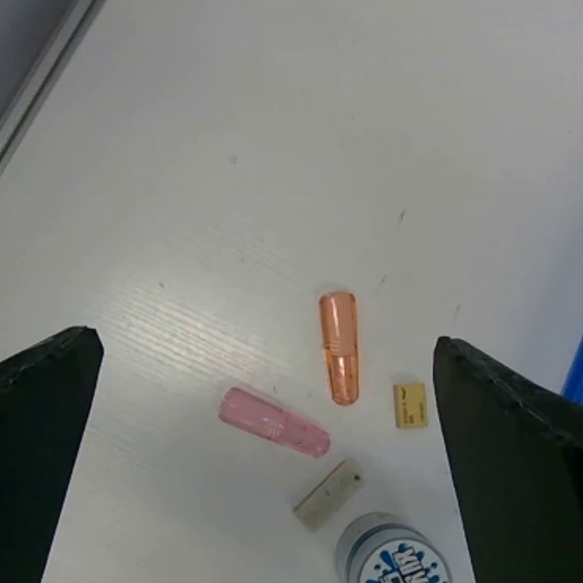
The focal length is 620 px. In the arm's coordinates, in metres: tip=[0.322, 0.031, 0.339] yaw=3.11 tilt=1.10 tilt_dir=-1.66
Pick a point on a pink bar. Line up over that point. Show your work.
Pink bar: pixel (247, 413)
Going straight down, the gripper lands at: (229, 391)
Offset right in the image ≈ 0.013 m
Offset up in the image ≈ -0.015 m
Image right, in the arm's axes = (cos(yaw), sin(yaw)) = (cos(3.11), sin(3.11)) = (-1.000, 0.032)
Image up, in the arm's axes = (-sin(yaw), cos(yaw)) = (-0.032, -1.000)
Move = offset right × image right + offset up × image up = 0.013 × (-1.000, 0.032) + (-0.015) × (-0.032, -1.000) = (-0.013, 0.015) m
New position = tip + move = (0.322, 0.031) + (-0.013, 0.015) = (0.309, 0.046) m
Distance to move = √((-0.013)² + 0.015²) = 0.01985 m
Lined up already (within 0.02 m)? 0.01985 < 0.02, so yes
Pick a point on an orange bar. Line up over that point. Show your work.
Orange bar: pixel (338, 307)
Going straight down, the gripper lands at: (229, 391)
Offset right in the image ≈ 0.080 m
Offset up in the image ≈ 0.064 m
Image right, in the arm's axes = (cos(yaw), sin(yaw)) = (cos(3.11), sin(3.11)) = (-1.000, 0.032)
Image up, in the arm's axes = (-sin(yaw), cos(yaw)) = (-0.032, -1.000)
Move = offset right × image right + offset up × image up = 0.080 × (-1.000, 0.032) + 0.064 × (-0.032, -1.000) = (-0.082, -0.061) m
New position = tip + move = (0.322, 0.031) + (-0.082, -0.061) = (0.240, -0.030) m
Distance to move = √((-0.082)² + (-0.061)²) = 0.102 m
Lined up already (within 0.02 m)? 0.102 ≥ 0.02, so no
